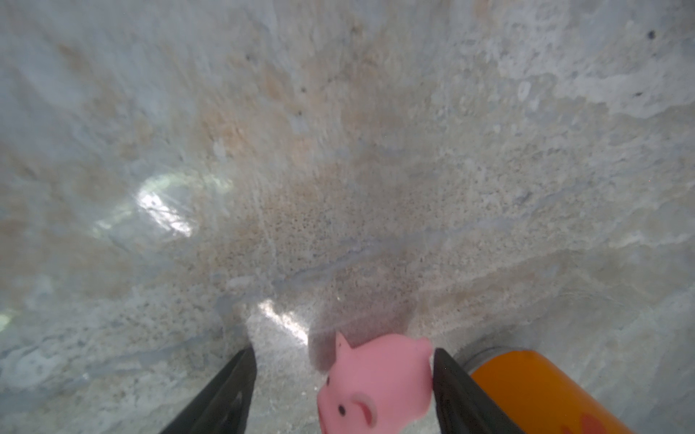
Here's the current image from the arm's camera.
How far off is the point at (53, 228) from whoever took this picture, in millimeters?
68 mm
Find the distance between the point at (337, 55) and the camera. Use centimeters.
7.2 cm
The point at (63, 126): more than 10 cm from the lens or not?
Nope
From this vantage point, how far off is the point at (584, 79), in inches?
3.7 in
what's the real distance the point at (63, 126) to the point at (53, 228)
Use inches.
1.1 in
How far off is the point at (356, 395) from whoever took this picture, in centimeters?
8.6 cm
